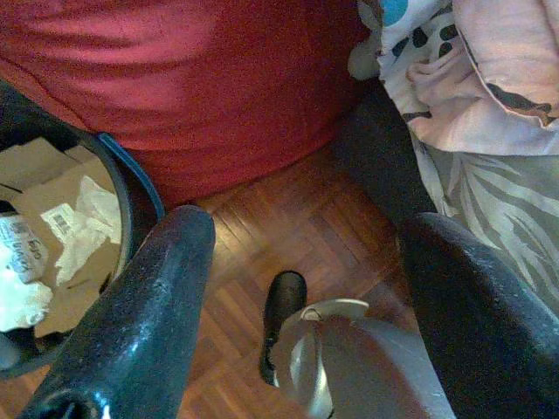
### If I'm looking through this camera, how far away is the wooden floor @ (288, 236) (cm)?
65.9 cm

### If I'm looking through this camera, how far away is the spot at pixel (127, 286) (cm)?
6.3 cm

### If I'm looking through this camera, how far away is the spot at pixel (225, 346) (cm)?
63.3 cm

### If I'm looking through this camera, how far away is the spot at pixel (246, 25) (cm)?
31.4 cm

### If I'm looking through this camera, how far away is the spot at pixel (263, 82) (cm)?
39.8 cm

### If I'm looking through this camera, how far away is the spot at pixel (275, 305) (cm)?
61.2 cm

